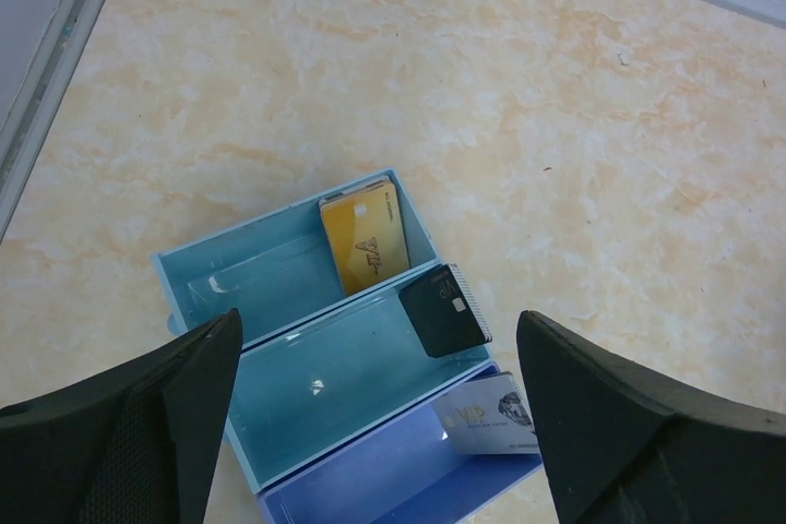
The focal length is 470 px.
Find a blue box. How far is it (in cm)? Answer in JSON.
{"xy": [397, 479], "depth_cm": 34.6}
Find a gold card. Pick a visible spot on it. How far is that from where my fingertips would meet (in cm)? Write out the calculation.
Where the fingertips would meet: pixel (377, 323), depth ≈ 14.9 cm
Gold card: pixel (361, 218), depth ≈ 32.6 cm
Ahead = object depth - fingertip depth = 32.6 - 14.9 = 17.7 cm
Right of the fingertips ≈ -1.1 cm
Down from the fingertips ≈ -4.9 cm
Total distance = √(ahead² + right² + down²) = √(17.7² + (-1.1)² + (-4.9)²) = 18.4 cm
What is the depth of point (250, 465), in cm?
26.5
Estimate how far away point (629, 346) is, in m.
0.411
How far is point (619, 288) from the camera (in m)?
0.423
